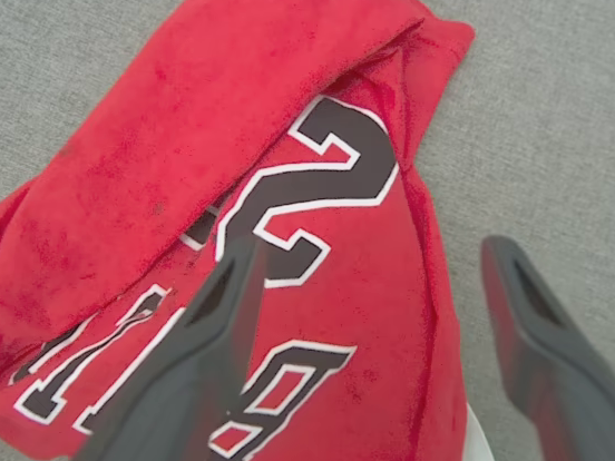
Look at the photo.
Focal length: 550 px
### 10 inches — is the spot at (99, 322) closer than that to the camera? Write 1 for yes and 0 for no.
1

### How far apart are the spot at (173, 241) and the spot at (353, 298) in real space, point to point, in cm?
They're about 7.0 centimetres apart.

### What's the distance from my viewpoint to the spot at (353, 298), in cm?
19.7 centimetres, roughly.

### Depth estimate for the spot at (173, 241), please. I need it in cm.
Roughly 20.6 centimetres.

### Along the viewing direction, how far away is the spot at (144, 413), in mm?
About 72 millimetres.

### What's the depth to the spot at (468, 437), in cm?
It's 21.6 centimetres away.

